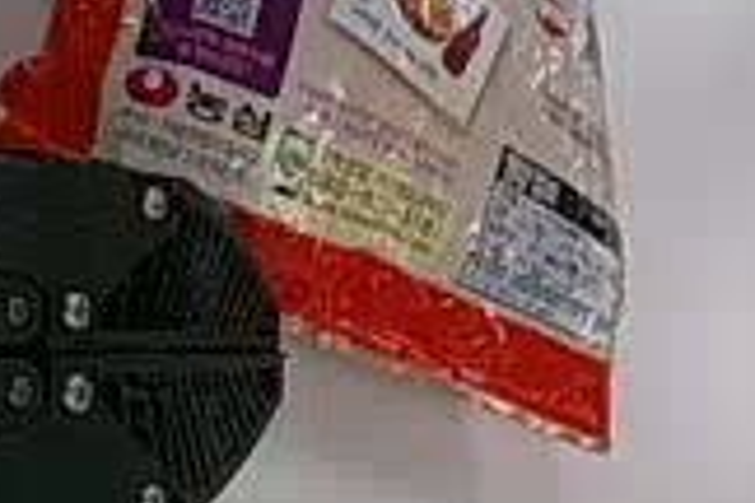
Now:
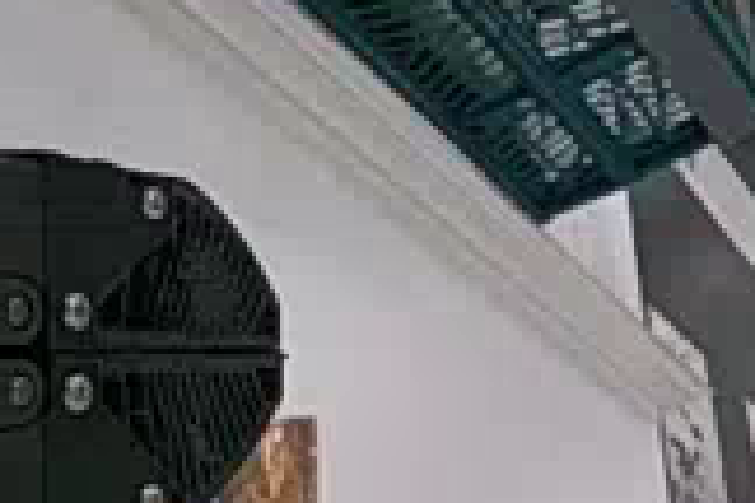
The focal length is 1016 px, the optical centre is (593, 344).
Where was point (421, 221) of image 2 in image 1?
out of view
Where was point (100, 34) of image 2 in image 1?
out of view
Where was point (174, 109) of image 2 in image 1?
out of view
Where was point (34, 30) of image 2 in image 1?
out of view
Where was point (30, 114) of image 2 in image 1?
out of view
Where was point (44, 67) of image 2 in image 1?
out of view
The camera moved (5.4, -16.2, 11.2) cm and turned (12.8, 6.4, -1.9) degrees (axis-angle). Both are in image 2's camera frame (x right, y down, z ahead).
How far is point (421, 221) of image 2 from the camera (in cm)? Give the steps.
In image 1: out of view, so can't triangulate
Depth by eye ≈ 48.9 cm
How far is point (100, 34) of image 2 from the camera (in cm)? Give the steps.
In image 1: out of view, so can't triangulate
Depth by eye ≈ 35.0 cm
